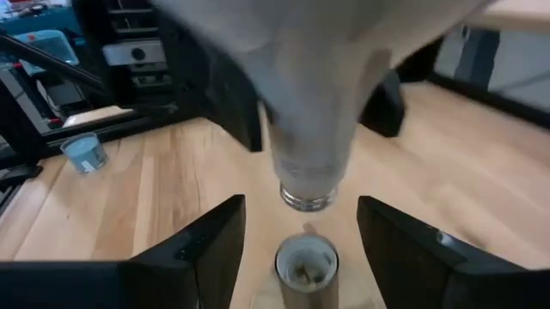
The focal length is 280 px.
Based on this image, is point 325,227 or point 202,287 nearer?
point 202,287

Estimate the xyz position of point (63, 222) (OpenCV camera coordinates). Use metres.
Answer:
(-0.268, 0.084, 0.346)

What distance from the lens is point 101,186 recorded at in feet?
1.307

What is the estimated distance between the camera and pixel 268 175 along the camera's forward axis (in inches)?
14.65

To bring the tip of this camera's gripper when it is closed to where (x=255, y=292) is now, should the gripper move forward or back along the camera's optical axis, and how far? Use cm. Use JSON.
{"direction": "forward", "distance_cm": 13.3}

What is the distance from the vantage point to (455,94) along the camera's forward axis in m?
0.488

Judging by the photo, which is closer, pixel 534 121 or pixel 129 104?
pixel 129 104

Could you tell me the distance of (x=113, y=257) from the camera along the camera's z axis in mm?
291

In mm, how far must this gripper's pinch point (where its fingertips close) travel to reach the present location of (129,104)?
110

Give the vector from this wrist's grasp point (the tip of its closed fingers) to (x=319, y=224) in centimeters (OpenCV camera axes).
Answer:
(3.5, 5.4, 18.5)

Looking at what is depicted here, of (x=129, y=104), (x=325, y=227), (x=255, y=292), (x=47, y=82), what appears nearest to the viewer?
(x=129, y=104)

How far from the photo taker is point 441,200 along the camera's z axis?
0.298 meters

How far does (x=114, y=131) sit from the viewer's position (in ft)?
1.654

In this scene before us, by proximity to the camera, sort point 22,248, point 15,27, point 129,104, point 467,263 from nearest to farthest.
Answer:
1. point 467,263
2. point 129,104
3. point 22,248
4. point 15,27

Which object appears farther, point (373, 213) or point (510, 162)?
point (510, 162)

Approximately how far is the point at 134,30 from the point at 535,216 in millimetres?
367

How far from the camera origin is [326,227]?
0.950 ft

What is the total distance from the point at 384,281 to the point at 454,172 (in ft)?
0.997

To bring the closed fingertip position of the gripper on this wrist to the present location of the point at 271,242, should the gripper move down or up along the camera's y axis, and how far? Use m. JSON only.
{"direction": "down", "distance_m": 0.070}

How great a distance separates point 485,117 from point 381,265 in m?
0.448

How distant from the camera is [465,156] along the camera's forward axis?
352 millimetres

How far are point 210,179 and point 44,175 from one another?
0.290m

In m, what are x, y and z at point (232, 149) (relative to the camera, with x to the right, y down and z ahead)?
(-0.068, -0.009, 0.435)

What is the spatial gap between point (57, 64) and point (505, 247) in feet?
2.029

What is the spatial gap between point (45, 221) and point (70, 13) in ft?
6.804

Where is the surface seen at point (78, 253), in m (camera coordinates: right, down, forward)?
(-0.217, 0.108, 0.303)

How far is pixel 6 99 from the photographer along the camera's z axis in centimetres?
42.6
